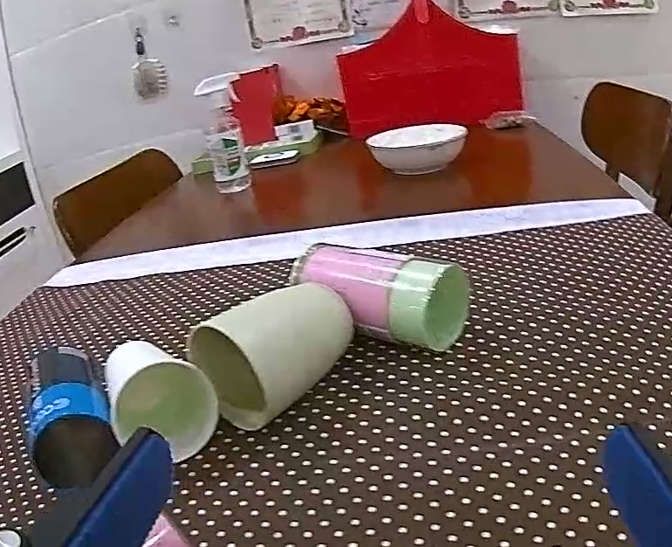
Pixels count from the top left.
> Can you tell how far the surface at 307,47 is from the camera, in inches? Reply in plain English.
The photo places the surface at 307,47 at a depth of 52.8 in.
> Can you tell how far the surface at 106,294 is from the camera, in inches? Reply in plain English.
The photo places the surface at 106,294 at a depth of 25.2 in.
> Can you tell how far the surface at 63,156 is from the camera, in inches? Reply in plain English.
The photo places the surface at 63,156 at a depth of 61.8 in.
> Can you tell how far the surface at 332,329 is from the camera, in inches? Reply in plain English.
The photo places the surface at 332,329 at a depth of 15.0 in.
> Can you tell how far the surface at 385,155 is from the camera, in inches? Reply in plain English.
The photo places the surface at 385,155 at a depth of 34.0 in.
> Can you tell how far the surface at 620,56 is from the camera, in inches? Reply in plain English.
The photo places the surface at 620,56 at a depth of 48.1 in.
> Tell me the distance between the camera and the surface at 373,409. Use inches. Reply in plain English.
The surface at 373,409 is at a depth of 14.1 in.
